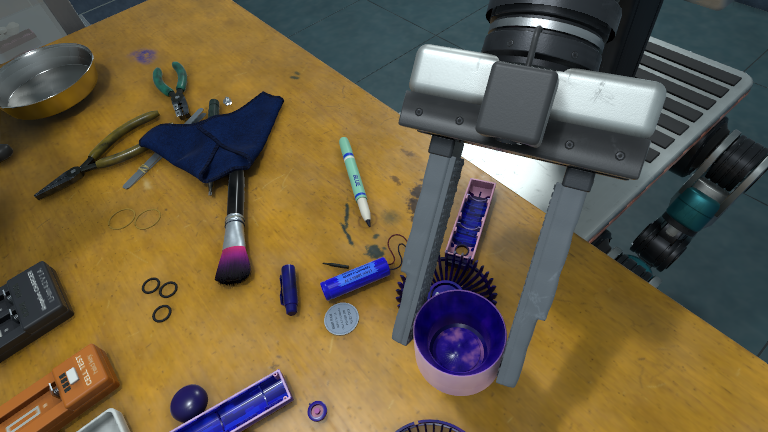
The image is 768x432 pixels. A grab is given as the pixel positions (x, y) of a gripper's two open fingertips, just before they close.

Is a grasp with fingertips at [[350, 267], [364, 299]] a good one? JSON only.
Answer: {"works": true}

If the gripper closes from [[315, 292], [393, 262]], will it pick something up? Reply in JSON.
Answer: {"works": true}

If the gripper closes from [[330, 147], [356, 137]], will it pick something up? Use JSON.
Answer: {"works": false, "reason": "off_balance"}

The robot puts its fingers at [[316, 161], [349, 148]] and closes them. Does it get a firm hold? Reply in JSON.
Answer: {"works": false, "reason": "finger_hits_object"}

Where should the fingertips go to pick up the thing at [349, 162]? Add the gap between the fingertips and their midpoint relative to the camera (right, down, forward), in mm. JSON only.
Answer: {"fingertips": [[341, 186], [370, 178]], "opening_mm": 34, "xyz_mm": [-31, -38, 520]}

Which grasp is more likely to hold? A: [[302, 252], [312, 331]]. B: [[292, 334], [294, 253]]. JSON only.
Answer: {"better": "B", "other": "slips"}

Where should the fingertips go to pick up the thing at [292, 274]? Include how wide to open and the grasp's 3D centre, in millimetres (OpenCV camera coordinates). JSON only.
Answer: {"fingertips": [[274, 296], [309, 288]], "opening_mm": 34, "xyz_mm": [-88, 72, 441]}

